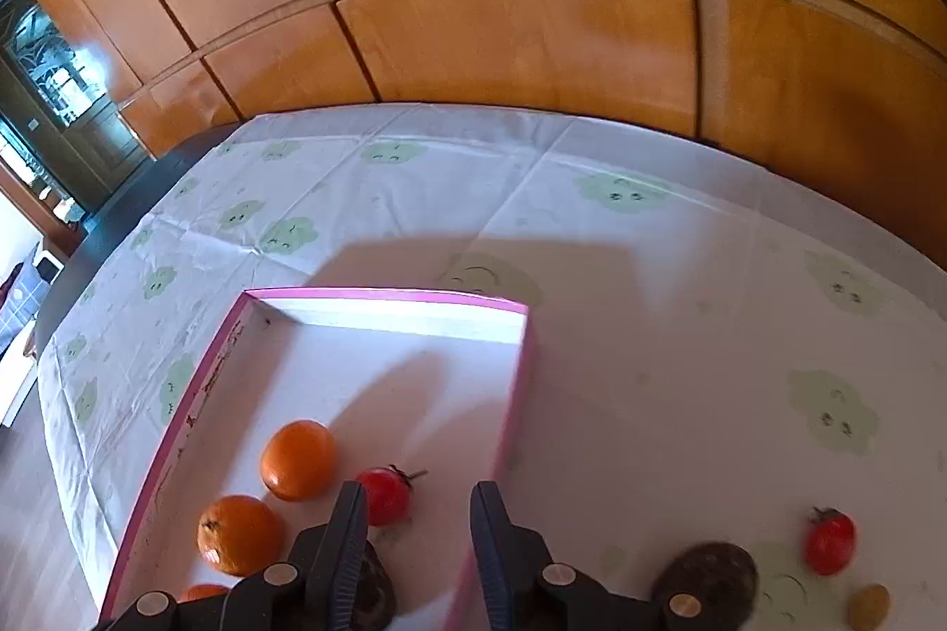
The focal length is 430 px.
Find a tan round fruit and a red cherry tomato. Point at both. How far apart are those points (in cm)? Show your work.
Tan round fruit: at (239, 535), depth: about 16.8 cm
Red cherry tomato: at (386, 484), depth: about 17.3 cm
Gap across the image: about 7.0 cm
Depth gap = 17.3 - 16.8 = 0.5 cm
Distance = sqrt(gap across the image^2 + depth gap^2) = sqrt(7.0^2 + 0.5^2) = 7.0 cm
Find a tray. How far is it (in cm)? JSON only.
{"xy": [413, 378], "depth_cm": 21.7}
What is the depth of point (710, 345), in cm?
17.8
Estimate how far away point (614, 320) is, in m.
0.202
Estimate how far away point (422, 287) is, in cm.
25.2
